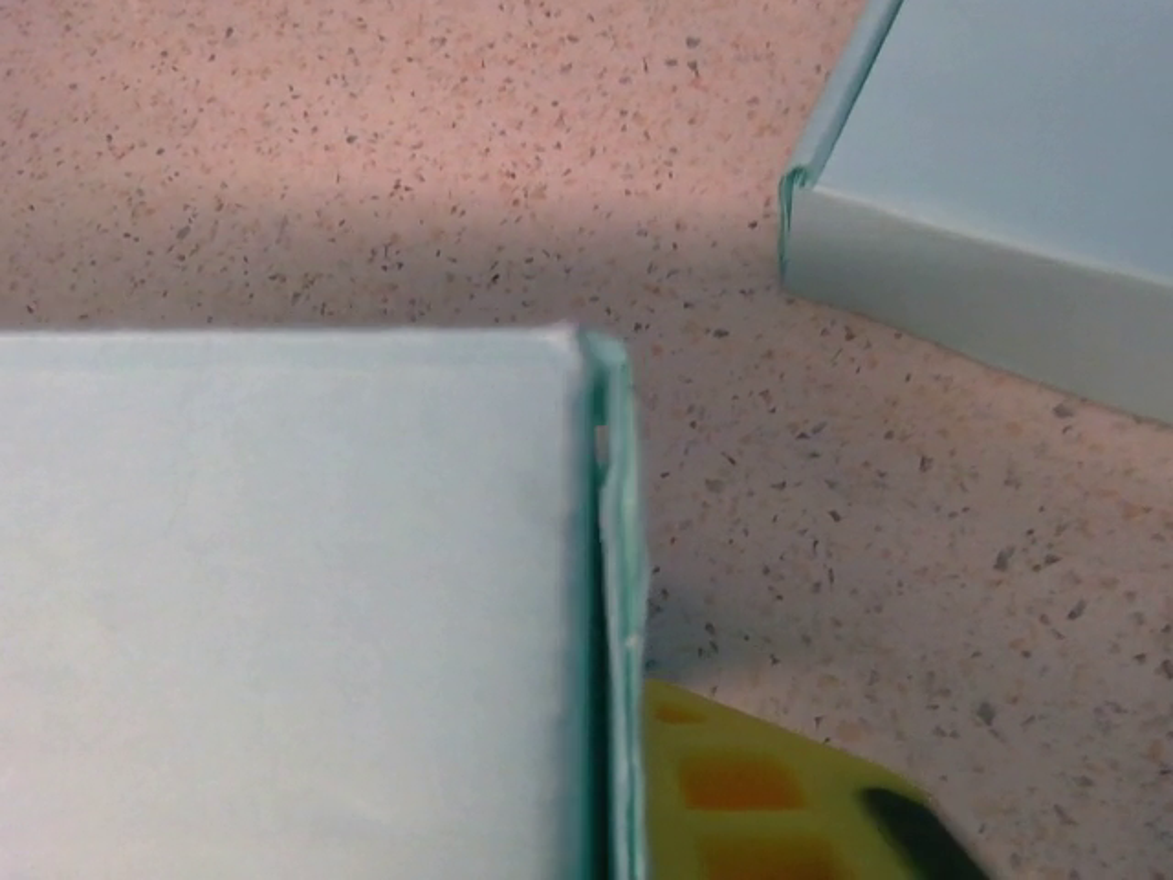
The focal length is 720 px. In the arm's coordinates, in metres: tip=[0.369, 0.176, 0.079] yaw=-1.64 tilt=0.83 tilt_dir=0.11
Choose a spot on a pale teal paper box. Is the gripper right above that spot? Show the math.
Pale teal paper box: pixel (323, 572)
Going straight down, the gripper lands at: (599, 714)
Gap right in the picture ≈ -0.015 m
Gap up in the picture ≈ 0.011 m
Picture right, in the arm's axes = (cos(yaw), sin(yaw)) = (cos(-1.64), sin(-1.64)) = (-0.069, -0.998)
Picture up, in the arm's axes = (-sin(yaw), cos(yaw)) = (0.998, -0.069)
Move = gap right × picture right + gap up × picture up = -0.015 × (-0.069, -0.998) + 0.011 × (0.998, -0.069) = (0.012, 0.014) m
Goal = tip + move = (0.369, 0.176) + (0.012, 0.014) = (0.381, 0.190) m
Length of the move = √(0.012² + 0.014²) = 0.018 m
Lined up (within 0.02 m)? 0.018 < 0.02, so yes
